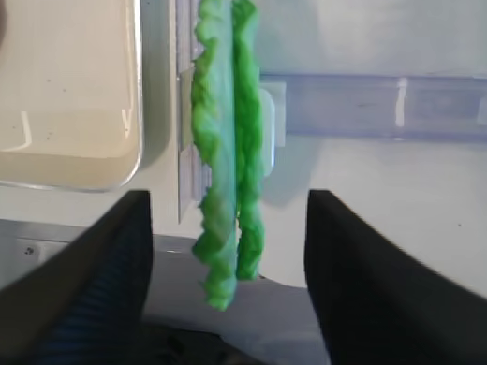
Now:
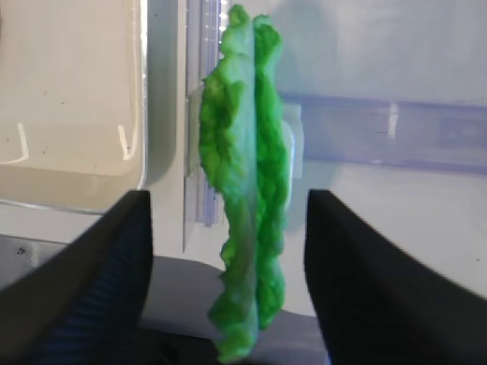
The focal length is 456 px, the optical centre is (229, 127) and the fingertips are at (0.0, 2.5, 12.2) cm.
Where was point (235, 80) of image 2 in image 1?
[210, 37]
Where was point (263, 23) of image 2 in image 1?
out of view
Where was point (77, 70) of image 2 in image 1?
[77, 58]
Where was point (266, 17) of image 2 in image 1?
out of view
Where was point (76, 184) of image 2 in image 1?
[79, 167]
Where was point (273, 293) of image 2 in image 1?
[252, 237]
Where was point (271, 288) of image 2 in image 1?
[250, 232]
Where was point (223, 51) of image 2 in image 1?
[199, 16]
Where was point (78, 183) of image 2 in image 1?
[80, 166]
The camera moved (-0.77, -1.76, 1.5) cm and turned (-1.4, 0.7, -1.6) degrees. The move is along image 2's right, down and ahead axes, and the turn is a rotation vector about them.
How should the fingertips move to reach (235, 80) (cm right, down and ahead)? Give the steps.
Same point in image 1: (210, 37)
Lens distortion: small
Corrected for the turn = (210, 37) rotated by (1.4, -0.7, 1.6) degrees = (207, 25)
Parallax in y = 25 − 80 = -55 px
Pixels from centre = 25 − 127 = -102 px
Depth = (focal length × move down − pixels from centre × move ahead) / parallax = (456 × (-1.76) − (-102) × 1.5) / (-55) = (-802.56 − (-153)) / (-55) = -649.56 / (-55) = 11.8 cm
Right of the camera = (x − centre x) × depth / focal length = (235 − 229) × 11.8 / 456 = 0.2 cm
Down from the camera = (y − centre y) × depth / focal length = (80 − 127) × 11.8 / 456 = -1.2 cm
From the fingertips = (right, down, depth) − fingertips = (0.2, -1.2, 11.8) − (0.0, 2.5, 12.2) = (0.2, -3.7, -0.4) cm
Between the fingers? no
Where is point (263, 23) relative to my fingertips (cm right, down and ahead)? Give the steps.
Same point in image 1: out of view, so can't triangulate
Depth ≈ 16.4 cm
Right of the camera = (x − centre x) × depth / focal length = (263 − 229) × 16.4 / 456 = 1.2 cm
Down from the camera = (y − centre y) × depth / focal length = (23 − 127) × 16.4 / 456 = -3.7 cm
From the fingertips = (right, down, depth) − fingertips = (1.2, -3.7, 16.4) − (0.0, 2.5, 12.2) = (1.2, -6.2, 4.2) cm
Between the fingers? no
